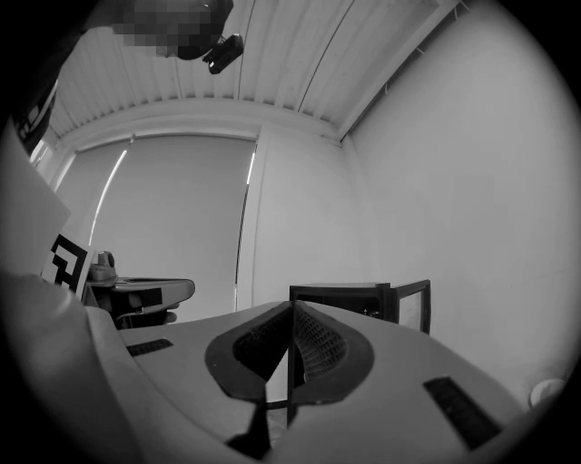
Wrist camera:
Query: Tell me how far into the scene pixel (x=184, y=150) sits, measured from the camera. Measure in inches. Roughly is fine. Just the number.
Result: 46
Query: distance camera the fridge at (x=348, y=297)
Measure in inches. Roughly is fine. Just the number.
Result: 19
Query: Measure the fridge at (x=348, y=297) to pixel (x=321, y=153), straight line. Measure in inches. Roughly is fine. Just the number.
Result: 61
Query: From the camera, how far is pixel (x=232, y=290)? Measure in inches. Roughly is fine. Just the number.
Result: 39
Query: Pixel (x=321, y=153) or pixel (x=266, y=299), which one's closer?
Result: pixel (x=266, y=299)
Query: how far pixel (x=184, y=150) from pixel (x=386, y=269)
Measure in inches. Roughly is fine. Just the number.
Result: 92
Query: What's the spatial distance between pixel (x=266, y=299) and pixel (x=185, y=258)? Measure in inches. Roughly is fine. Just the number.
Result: 29
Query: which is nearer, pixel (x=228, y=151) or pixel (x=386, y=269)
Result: pixel (x=386, y=269)
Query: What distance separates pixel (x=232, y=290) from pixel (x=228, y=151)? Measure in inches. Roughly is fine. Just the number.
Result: 57
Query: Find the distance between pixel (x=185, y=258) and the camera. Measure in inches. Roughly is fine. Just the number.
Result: 37
